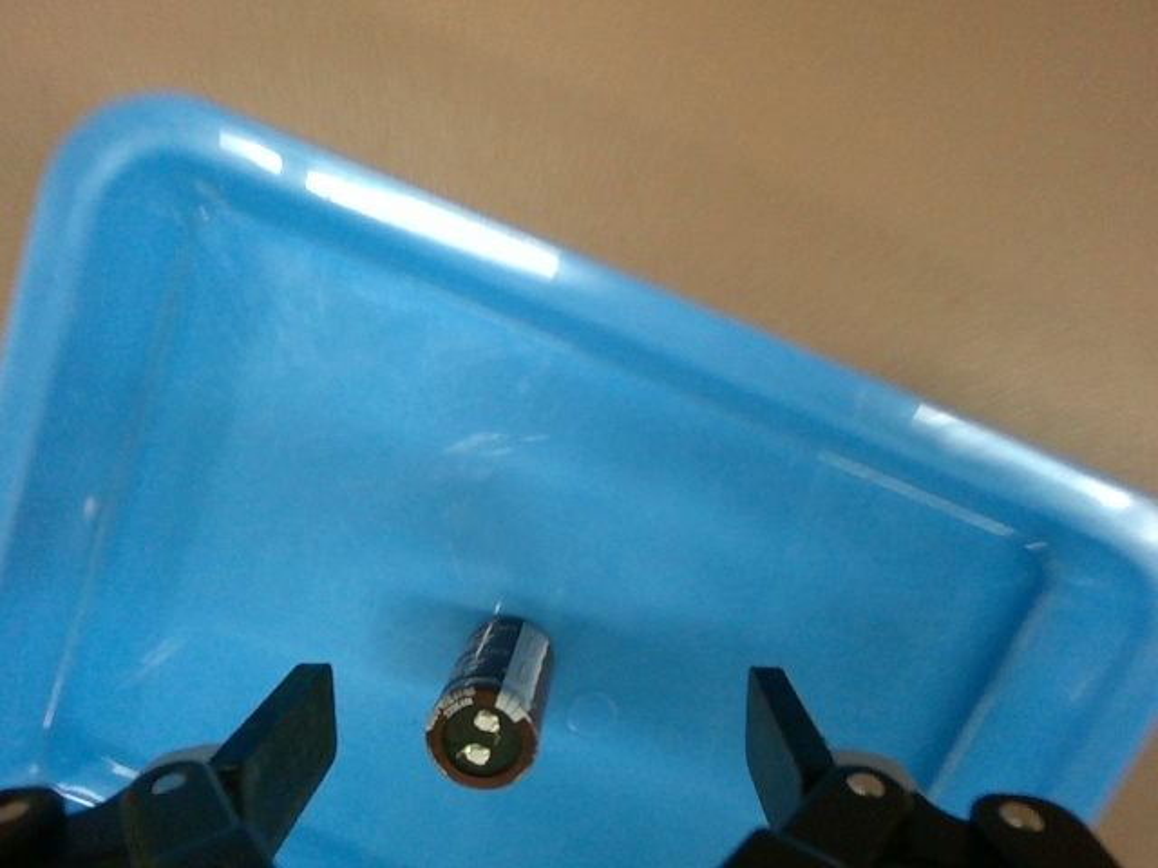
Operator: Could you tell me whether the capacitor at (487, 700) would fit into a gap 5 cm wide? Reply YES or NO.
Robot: YES
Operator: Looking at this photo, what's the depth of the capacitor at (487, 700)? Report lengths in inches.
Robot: 7.3 in
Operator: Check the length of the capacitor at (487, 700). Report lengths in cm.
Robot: 5.2 cm
